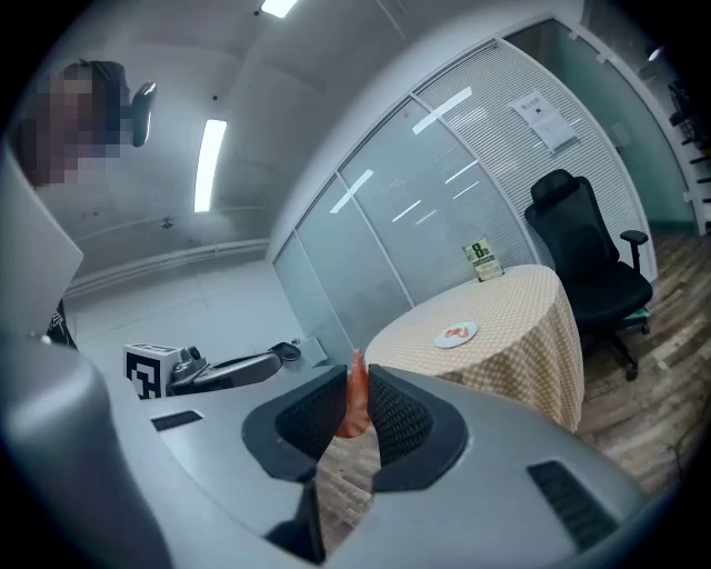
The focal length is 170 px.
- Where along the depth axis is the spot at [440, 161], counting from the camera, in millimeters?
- Roughly 1072 millimeters
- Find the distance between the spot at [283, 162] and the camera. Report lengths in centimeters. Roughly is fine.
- Roughly 214 centimeters
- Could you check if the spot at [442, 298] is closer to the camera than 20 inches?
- No
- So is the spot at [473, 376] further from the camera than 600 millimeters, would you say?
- No
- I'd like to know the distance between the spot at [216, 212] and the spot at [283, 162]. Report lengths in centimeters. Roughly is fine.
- Roughly 143 centimeters
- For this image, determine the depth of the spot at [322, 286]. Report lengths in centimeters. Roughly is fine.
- Roughly 224 centimeters
